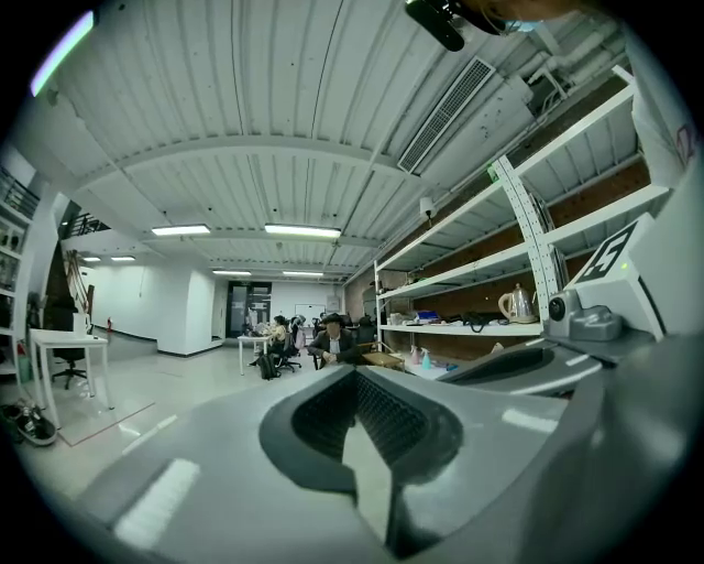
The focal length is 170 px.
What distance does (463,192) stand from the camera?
161.3 centimetres

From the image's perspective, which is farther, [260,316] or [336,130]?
[260,316]

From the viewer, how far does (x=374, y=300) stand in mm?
3159

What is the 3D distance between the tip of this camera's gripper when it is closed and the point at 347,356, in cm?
181.2

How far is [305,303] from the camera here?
5.683 metres

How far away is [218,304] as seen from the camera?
4.918m

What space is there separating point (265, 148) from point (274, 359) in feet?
12.278

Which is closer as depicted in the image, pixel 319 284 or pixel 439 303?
pixel 439 303

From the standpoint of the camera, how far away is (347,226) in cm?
317.7

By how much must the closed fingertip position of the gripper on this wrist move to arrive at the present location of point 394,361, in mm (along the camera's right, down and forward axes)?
(399, 742, 1479)

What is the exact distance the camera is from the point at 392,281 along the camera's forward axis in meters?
3.284

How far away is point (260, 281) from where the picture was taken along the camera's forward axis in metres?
5.458

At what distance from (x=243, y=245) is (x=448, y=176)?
4344 mm

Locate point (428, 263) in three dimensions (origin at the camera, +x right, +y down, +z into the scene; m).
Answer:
(1.045, -0.288, 2.233)

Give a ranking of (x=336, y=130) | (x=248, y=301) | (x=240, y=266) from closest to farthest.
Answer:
(x=336, y=130)
(x=240, y=266)
(x=248, y=301)

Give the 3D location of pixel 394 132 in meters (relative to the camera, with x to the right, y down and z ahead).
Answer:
(0.410, -1.560, 1.340)

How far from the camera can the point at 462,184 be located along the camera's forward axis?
1.512 m

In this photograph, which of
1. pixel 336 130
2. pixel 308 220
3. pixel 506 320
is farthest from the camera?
pixel 308 220

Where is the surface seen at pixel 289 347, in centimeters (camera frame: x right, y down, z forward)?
(-138.5, 136.0, 331.3)

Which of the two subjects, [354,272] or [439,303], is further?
[354,272]

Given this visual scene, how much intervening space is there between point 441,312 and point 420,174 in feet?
5.641

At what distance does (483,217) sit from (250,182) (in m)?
2.712

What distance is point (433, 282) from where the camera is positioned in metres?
1.385

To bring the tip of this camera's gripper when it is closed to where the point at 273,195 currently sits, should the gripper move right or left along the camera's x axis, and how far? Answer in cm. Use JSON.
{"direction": "left", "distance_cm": 121.6}

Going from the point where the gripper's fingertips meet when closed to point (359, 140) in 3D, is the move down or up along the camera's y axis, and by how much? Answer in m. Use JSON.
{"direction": "up", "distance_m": 1.559}

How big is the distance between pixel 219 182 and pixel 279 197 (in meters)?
0.905

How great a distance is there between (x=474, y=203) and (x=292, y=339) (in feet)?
12.263
